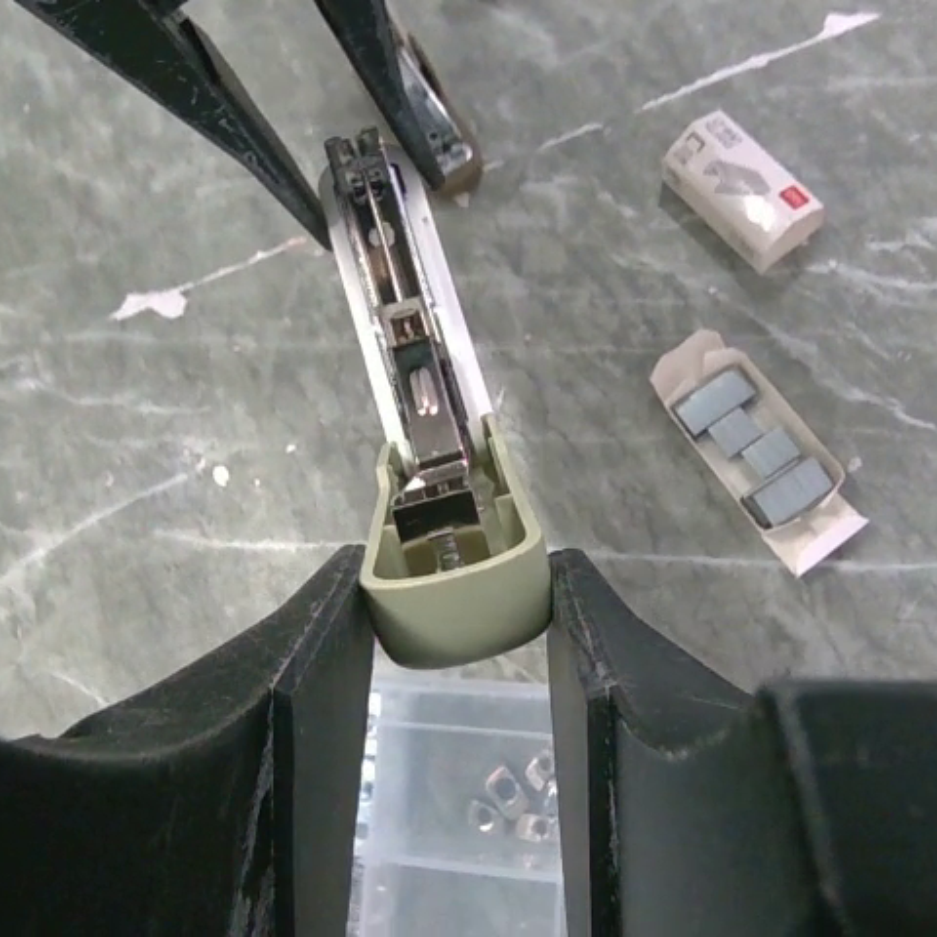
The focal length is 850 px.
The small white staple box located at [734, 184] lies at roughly 294 mm from the camera.
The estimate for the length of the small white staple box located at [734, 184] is 57 mm.
